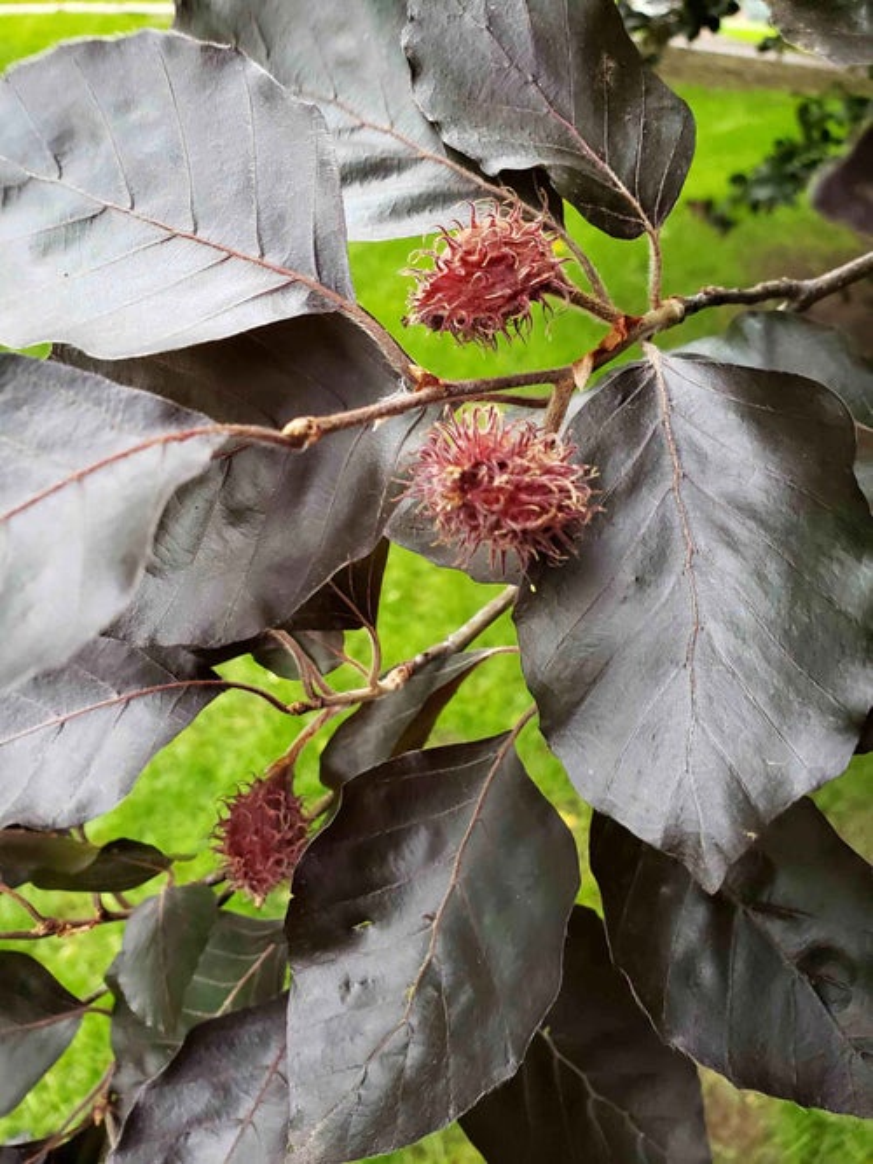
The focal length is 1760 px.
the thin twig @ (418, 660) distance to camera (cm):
31.7
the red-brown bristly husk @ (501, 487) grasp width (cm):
2.2
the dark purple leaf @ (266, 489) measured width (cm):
5.2
